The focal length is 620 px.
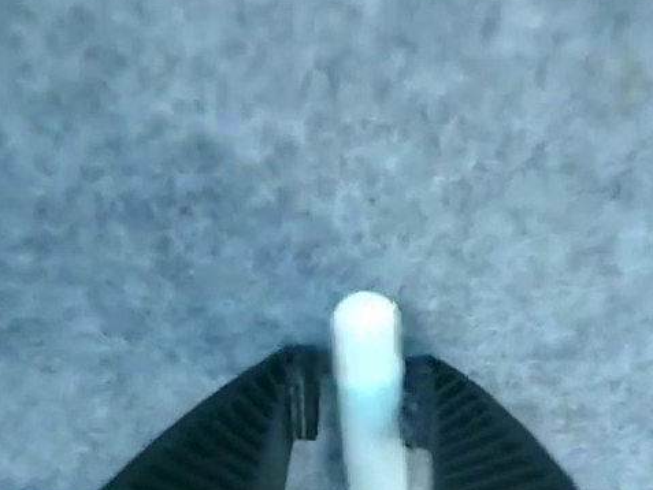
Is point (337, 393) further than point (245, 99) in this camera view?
Yes

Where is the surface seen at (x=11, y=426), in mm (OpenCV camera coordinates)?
(-63, 37, 129)

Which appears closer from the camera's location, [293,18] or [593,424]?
[293,18]

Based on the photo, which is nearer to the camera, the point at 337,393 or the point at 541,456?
the point at 541,456

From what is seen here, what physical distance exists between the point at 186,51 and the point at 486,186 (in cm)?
5.0

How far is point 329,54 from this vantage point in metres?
0.090

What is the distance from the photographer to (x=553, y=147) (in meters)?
0.095

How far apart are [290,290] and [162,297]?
0.075ft

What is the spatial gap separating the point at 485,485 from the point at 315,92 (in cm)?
6.2

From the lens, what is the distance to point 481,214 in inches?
3.99

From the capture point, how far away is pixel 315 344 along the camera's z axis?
114 mm

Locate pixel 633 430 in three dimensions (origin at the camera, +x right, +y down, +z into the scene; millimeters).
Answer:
(63, 38, 124)

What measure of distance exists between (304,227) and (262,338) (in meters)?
0.025

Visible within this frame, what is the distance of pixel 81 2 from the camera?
0.089 meters

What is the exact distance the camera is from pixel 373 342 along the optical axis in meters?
0.107

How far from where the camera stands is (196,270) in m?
0.109

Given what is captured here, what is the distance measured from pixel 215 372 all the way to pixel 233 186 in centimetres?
3.9

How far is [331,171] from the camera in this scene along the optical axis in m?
0.099

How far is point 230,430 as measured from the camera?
0.099 m

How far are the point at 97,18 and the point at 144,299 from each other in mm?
47

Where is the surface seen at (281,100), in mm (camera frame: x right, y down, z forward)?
(-7, -22, 94)
